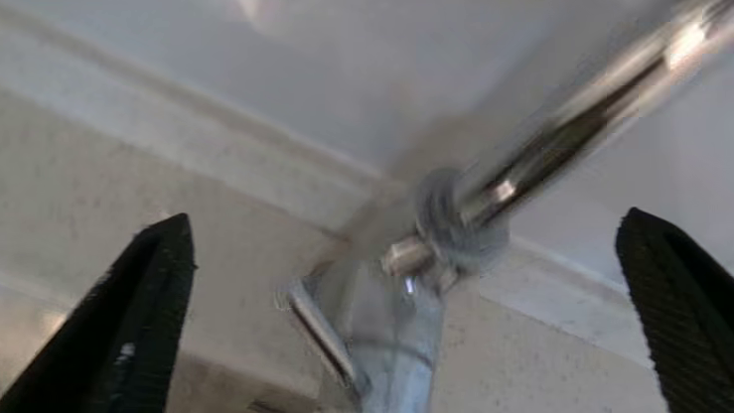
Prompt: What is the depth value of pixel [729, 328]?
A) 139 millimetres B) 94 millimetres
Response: B

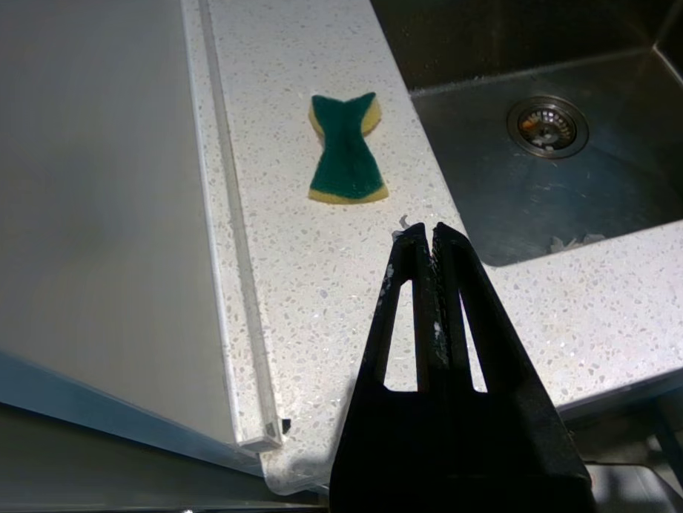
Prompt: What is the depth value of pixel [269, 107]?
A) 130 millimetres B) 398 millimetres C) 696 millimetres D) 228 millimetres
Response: B

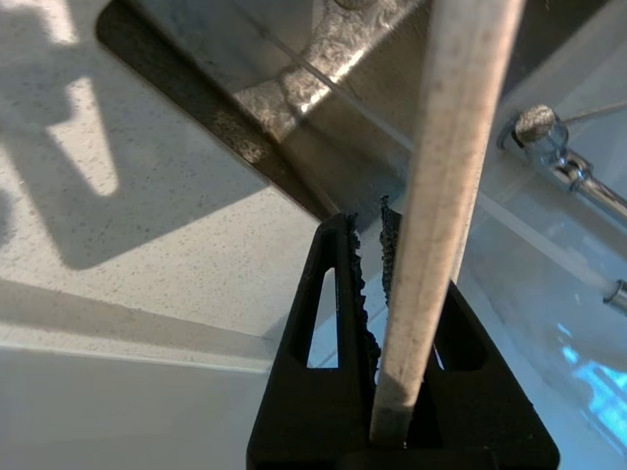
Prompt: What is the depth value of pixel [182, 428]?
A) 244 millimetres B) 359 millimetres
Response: B

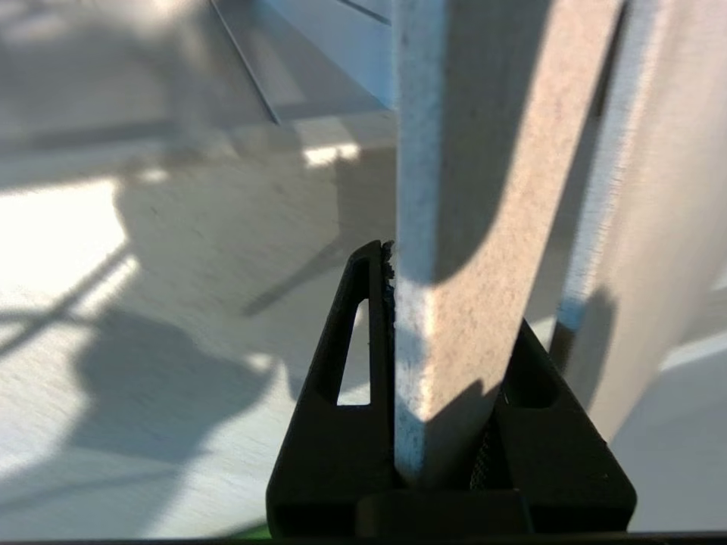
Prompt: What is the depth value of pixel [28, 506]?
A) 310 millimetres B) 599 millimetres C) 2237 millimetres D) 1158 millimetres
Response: A

